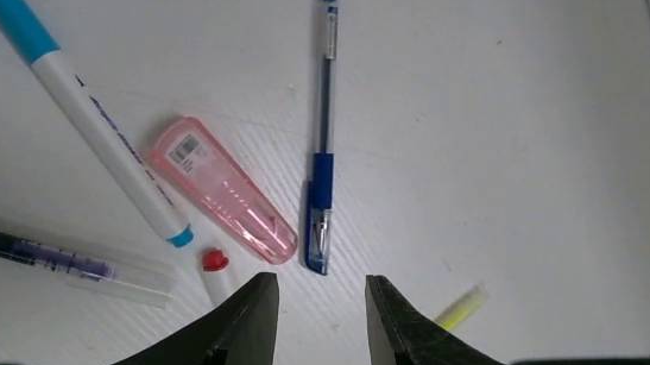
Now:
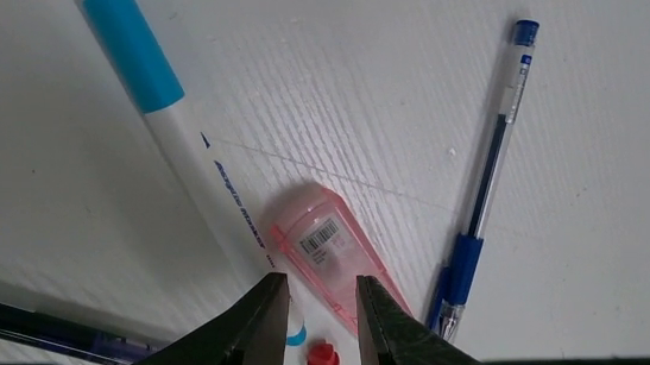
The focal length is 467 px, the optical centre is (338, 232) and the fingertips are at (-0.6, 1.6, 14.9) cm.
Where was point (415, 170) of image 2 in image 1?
[265, 104]
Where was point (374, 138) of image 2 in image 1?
[224, 81]
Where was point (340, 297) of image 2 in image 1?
[215, 201]
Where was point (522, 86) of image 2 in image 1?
[334, 31]
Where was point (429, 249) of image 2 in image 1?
[292, 167]
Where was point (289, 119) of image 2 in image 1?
[149, 68]
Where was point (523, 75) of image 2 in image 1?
[333, 22]
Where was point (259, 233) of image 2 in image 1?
[137, 153]
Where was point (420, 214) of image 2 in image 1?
[277, 139]
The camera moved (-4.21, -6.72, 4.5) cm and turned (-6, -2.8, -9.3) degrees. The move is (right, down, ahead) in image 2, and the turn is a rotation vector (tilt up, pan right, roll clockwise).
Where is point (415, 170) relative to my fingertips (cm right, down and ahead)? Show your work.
In image 1: (265, 104)
Lens distortion: small
Without the rotation = (265, 104) rotated by (6, 2.8, 9.3) degrees = (312, 42)
Parallax in y = 42 − 170 = -128 px
Pixels from centre = 42 − 232 = -190 px
Depth = (focal length × move down − pixels from centre × move ahead) ÷ parallax = (467 × (-6.72) − (-190) × 4.5) ÷ (-128) = (-3138.24 − (-855)) ÷ (-128) = -2283.24 ÷ (-128) = 17.8 cm
Right of the camera = (x − centre x) × depth ÷ focal length = (415 − 338) × 17.8 ÷ 467 = 2.9 cm
Down from the camera = (y − centre y) × depth ÷ focal length = (170 − 232) × 17.8 ÷ 467 = -2.4 cm
Offset = (right, down, depth) − fingertips = (2.9, -2.4, 17.8) − (-0.6, 1.6, 14.9) = (3.5, -4.0, 2.9) cm
Between the fingers? no
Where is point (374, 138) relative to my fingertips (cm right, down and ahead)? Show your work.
In image 1: (224, 81)
Lens distortion: small
Without the rotation = (224, 81) rotated by (6, 2.8, 9.3) degrees = (274, 11)
Parallax in y = 11 − 138 = -127 px
Pixels from centre = 11 − 232 = -221 px
Depth = (focal length × move down − pixels from centre × move ahead) ÷ parallax = (467 × (-6.72) − (-221) × 4.5) ÷ (-127) = (-3138.24 − (-994.5)) ÷ (-127) = -2143.74 ÷ (-127) = 16.9 cm
Right of the camera = (x − centre x) × depth ÷ focal length = (374 − 338) × 16.9 ÷ 467 = 1.3 cm
Down from the camera = (y − centre y) × depth ÷ focal length = (138 − 232) × 16.9 ÷ 467 = -3.4 cm
Offset = (right, down, depth) − fingertips = (1.3, -3.4, 16.9) − (-0.6, 1.6, 14.9) = (1.9, -5.0, 2.0) cm
Between the fingers? no
